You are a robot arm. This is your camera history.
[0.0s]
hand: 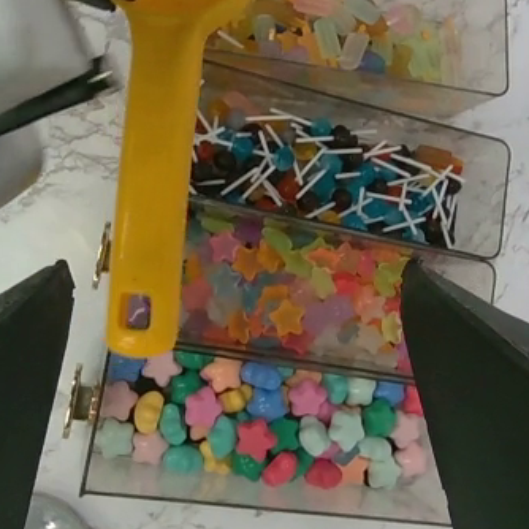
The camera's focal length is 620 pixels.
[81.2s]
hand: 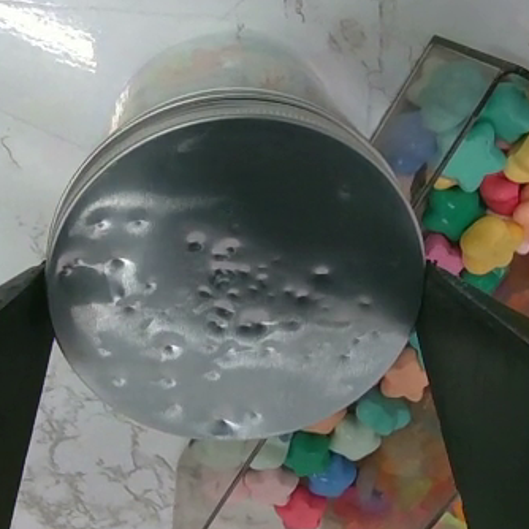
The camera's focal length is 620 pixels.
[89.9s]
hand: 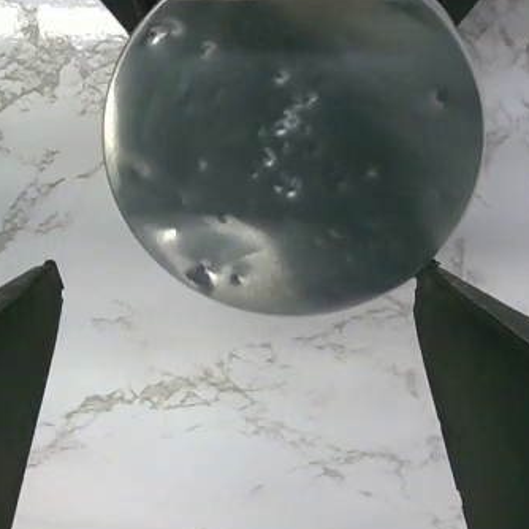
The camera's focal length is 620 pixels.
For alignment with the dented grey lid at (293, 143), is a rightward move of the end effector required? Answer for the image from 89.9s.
Yes
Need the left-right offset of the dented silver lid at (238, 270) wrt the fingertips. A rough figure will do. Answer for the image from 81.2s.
Roughly 1 millimetre right for the dented silver lid at (238, 270).
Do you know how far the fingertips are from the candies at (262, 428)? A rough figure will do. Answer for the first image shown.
Around 237 millimetres, I'd say.
